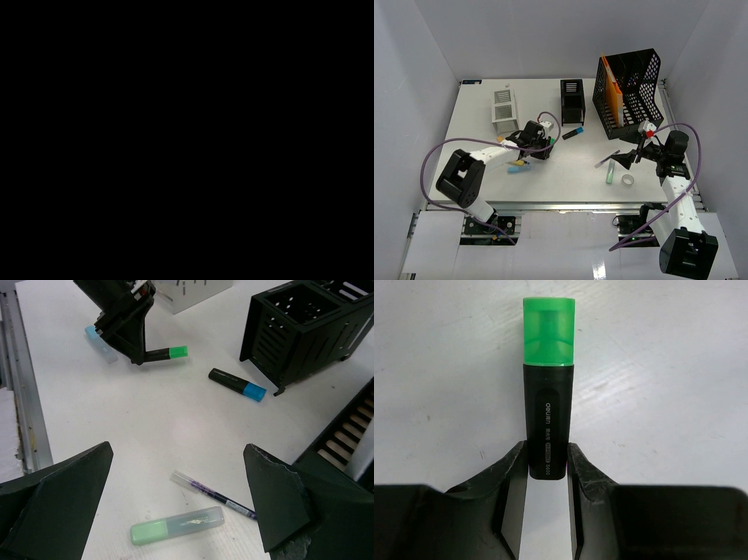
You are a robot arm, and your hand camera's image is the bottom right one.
* **the green cap located at (548, 335) depth estimate (cm):** 11.3
* **the green cap located at (548, 335) physical width (cm):** 2.6
